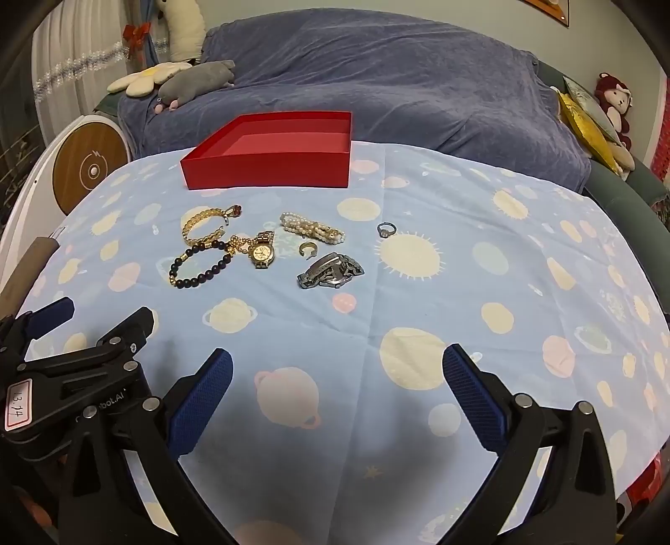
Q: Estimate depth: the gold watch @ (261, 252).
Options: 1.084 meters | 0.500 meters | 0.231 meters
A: 0.231 meters
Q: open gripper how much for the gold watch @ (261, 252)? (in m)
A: 0.025 meters
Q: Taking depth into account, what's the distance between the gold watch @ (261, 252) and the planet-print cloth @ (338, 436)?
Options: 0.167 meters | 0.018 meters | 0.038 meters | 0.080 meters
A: 0.167 meters
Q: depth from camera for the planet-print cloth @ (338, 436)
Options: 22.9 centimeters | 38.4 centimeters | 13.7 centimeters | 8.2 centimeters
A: 13.7 centimeters
